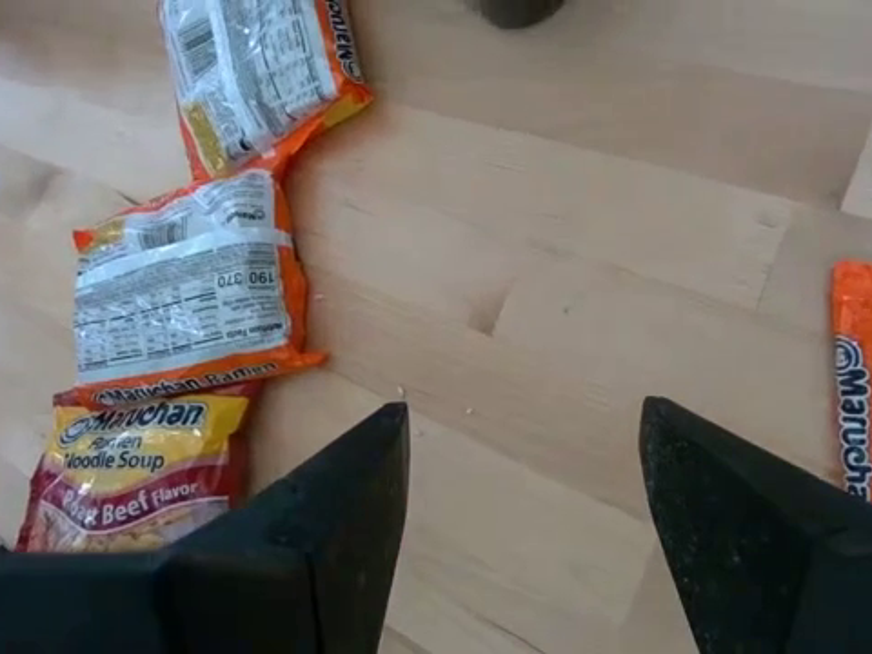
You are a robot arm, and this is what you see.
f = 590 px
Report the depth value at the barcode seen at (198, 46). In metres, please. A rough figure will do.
About 0.31 m from the camera.

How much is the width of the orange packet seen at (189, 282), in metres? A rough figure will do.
It's about 0.12 m across.

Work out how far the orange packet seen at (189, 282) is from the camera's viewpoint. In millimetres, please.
Maybe 293 mm.

